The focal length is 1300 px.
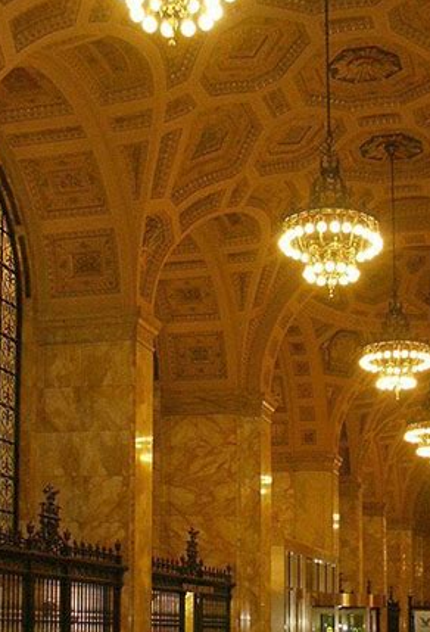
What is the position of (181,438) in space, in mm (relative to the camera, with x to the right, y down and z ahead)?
(-497, 1829, 19594)

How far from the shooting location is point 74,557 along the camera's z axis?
13123 millimetres

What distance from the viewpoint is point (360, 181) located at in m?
18.3

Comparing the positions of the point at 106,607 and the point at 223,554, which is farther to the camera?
the point at 223,554

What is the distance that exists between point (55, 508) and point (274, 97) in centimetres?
541

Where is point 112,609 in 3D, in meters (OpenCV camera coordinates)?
(-1.12, 3.20, 14.33)

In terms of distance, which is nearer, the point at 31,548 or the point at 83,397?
the point at 31,548

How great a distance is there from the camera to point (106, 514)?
14.8 metres

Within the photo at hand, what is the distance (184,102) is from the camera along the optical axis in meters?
14.3

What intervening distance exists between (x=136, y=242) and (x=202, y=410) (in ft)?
17.0

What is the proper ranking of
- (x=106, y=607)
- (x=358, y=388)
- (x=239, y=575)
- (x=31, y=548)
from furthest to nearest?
(x=358, y=388) → (x=239, y=575) → (x=106, y=607) → (x=31, y=548)

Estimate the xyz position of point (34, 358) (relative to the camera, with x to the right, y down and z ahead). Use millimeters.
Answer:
(-2127, 503, 15361)

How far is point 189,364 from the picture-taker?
65.2 ft

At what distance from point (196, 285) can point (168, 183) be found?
4225 millimetres

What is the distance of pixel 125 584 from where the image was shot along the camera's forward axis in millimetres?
14540

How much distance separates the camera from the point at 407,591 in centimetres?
3893

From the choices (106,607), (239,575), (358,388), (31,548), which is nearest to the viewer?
(31,548)

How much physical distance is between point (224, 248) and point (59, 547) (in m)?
7.15

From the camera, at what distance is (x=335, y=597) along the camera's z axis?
22.6m

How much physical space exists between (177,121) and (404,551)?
2722cm

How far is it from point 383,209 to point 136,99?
6240 mm

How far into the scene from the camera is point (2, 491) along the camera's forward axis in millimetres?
14661
